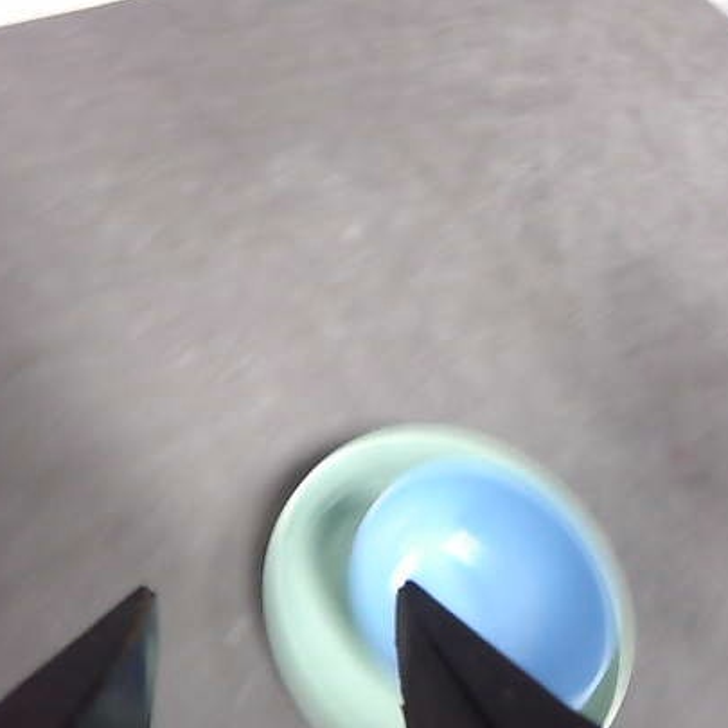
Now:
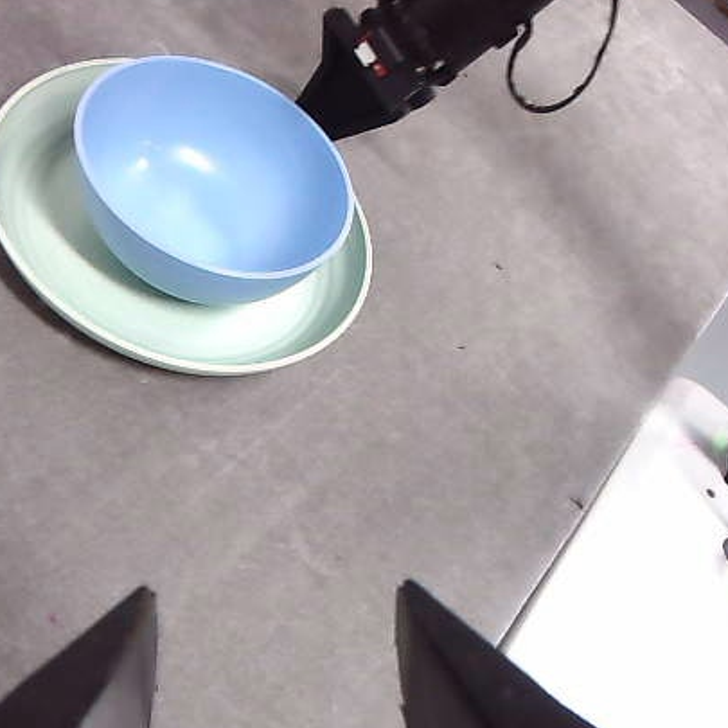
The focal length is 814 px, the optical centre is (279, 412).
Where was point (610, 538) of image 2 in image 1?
out of view
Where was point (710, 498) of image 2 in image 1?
out of view
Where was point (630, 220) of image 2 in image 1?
out of view
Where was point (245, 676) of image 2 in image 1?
out of view
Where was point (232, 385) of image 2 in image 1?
out of view
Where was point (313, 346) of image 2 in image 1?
out of view
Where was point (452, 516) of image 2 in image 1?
out of view
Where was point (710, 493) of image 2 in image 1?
out of view
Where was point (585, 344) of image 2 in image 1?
out of view
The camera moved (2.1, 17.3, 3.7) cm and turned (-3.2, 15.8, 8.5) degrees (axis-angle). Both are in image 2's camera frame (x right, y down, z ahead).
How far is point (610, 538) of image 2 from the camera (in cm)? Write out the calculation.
Match in image 1: out of view, so can't triangulate
Depth by eye ≈ 43.6 cm
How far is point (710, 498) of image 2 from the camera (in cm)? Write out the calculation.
Match in image 1: out of view, so can't triangulate
Depth by eye ≈ 48.0 cm
